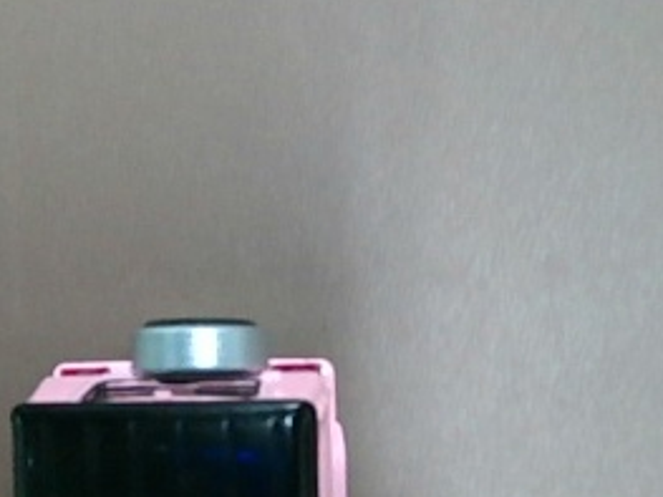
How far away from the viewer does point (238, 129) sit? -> Approximately 7.3 inches.
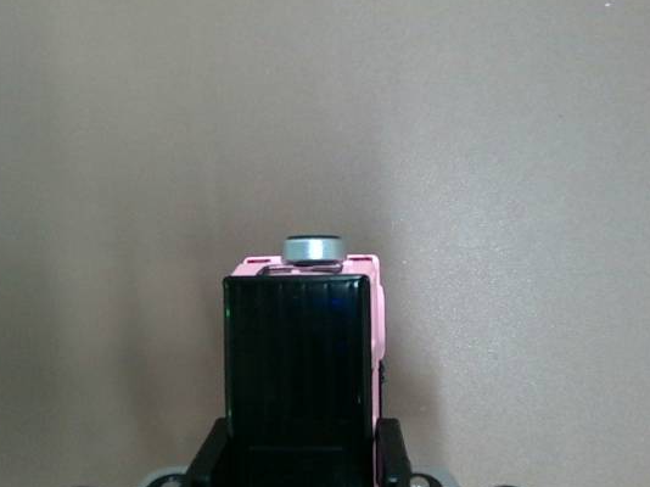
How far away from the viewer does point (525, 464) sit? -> Approximately 6.7 inches.
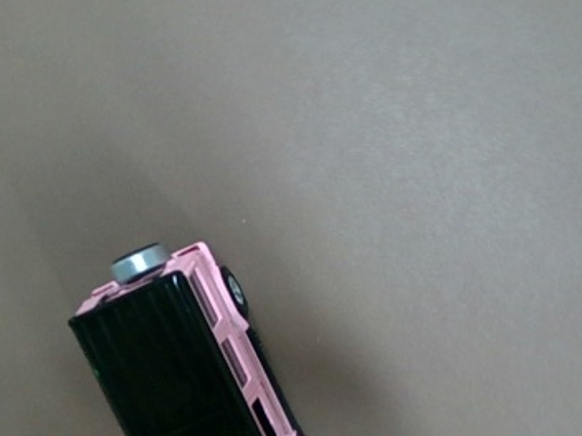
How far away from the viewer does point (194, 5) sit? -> Approximately 10.3 inches.
